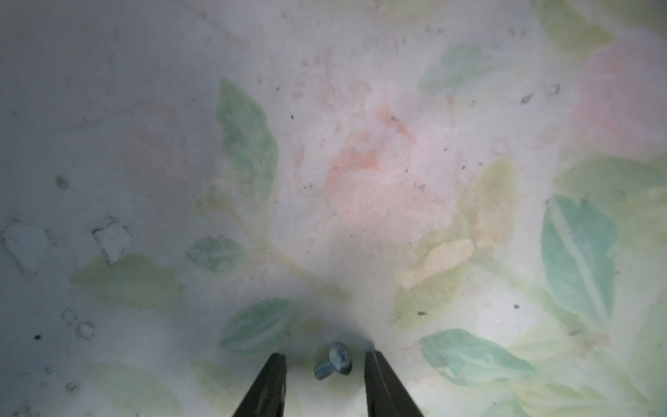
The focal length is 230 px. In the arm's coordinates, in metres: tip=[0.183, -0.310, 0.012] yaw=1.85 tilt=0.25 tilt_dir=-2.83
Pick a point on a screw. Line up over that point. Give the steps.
Screw: at (339, 362)
Where the gripper would land: (327, 353)
Gap right in the picture ≈ 0.005 m
Gap up in the picture ≈ -0.002 m
Picture right, in the arm's axes = (cos(yaw), sin(yaw)) = (cos(1.85), sin(1.85)) = (-0.276, 0.961)
Picture up, in the arm's axes = (-sin(yaw), cos(yaw)) = (-0.961, -0.276)
Move = gap right × picture right + gap up × picture up = 0.005 × (-0.276, 0.961) + (-0.002) × (-0.961, -0.276) = (0.001, 0.005) m
New position = tip + move = (0.183, -0.310) + (0.001, 0.005) = (0.184, -0.305) m
Length of the move = √(0.001² + 0.005²) = 0.005 m
Lined up to begin with (within 0.02 m)? 0.005 < 0.02, so yes
